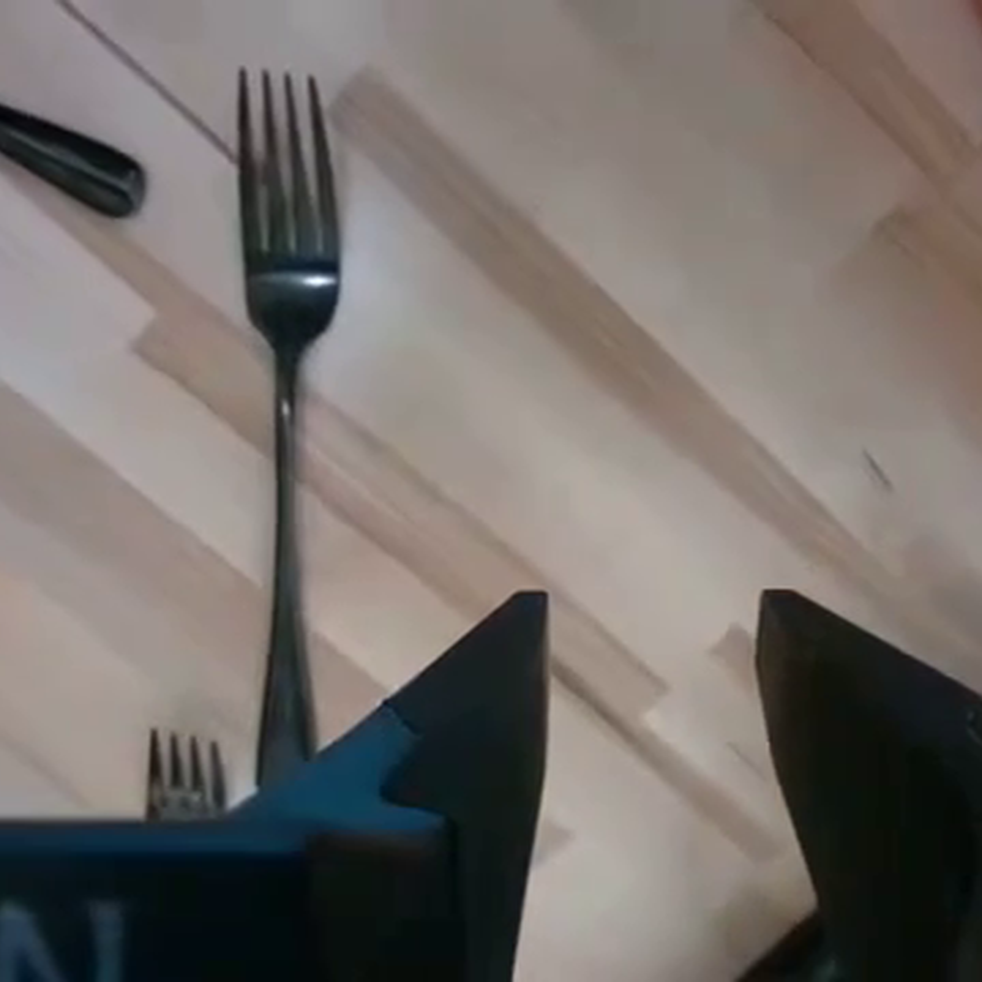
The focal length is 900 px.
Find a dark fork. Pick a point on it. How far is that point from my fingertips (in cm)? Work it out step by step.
Where the fingertips would meet: at (678, 641), depth ≈ 10.9 cm
Dark fork: at (186, 778), depth ≈ 27.3 cm
Forward = object depth − fingertip depth = 27.3 − 10.9 = 16.4 cm
Right of the fingertips ≈ -13.5 cm
Down from the fingertips ≈ 7.0 cm
Total distance = √(forward² + right² + down²) = √(16.4² + (-13.5)² + 7.0²) = 22.4 cm
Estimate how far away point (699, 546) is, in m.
0.266
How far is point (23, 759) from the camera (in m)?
0.269
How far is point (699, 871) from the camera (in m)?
0.292
